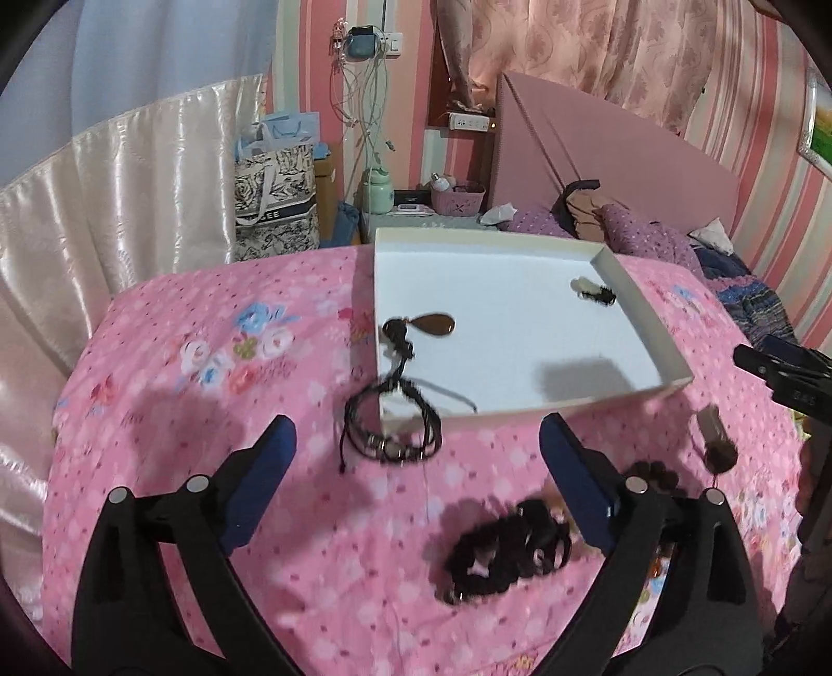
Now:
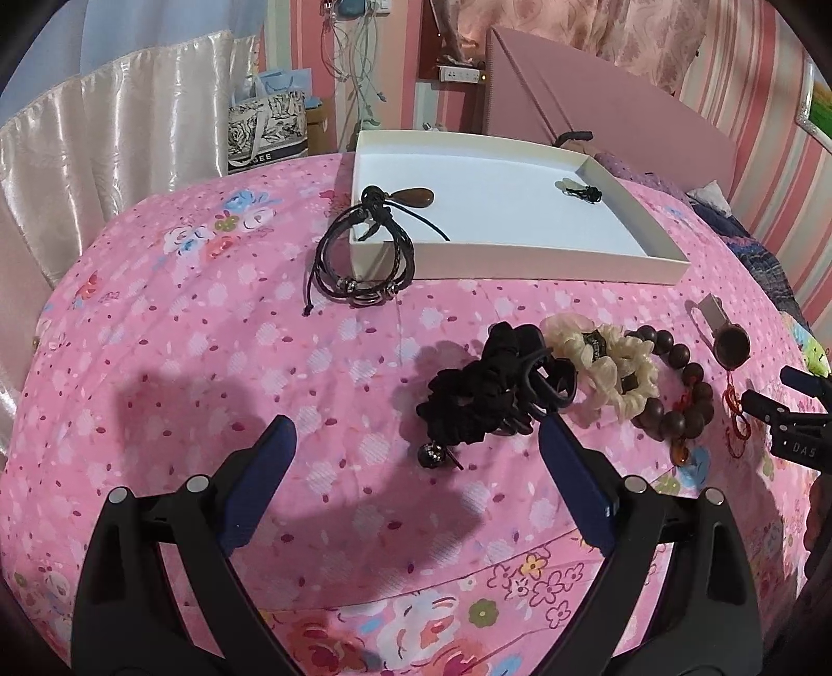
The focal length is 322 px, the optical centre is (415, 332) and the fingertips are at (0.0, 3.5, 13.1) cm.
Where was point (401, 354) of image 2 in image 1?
[428, 512]
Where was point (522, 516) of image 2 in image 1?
[520, 630]
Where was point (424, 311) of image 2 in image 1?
[447, 467]
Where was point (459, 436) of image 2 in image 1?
[476, 590]
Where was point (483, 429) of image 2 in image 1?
[495, 588]
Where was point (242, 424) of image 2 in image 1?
[297, 575]
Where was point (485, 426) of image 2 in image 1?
[497, 586]
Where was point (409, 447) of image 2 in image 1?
[436, 590]
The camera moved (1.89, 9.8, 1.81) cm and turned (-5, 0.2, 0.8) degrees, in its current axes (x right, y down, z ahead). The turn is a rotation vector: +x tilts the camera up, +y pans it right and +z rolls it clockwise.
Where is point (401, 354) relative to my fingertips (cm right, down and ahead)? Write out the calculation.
In image 1: (428, 512)
Lens distortion: too large to triangulate
Depth: about 19.8 cm
Right of the camera = (x - centre x) * depth / focal length = (401 - 415) * 19.8 / 322 = -0.9 cm
Down from the camera = (y - centre y) * depth / focal length = (354 - 332) * 19.8 / 322 = 1.4 cm
Offset = (right, down, depth) - fingertips = (-0.9, 1.4, 19.8) - (0.0, 3.5, 13.1) = (-0.9, -2.1, 6.7) cm
Between the fingers? no
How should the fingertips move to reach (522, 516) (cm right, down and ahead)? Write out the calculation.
In image 1: (520, 630)
Lens distortion: too large to triangulate
Depth: about 14.0 cm
Right of the camera: about 5.5 cm
Down from the camera: about 9.5 cm
Offset = (right, down, depth) - fingertips = (5.5, 9.5, 14.0) - (0.0, 3.5, 13.1) = (5.5, 6.0, 0.9) cm
Between the fingers? no
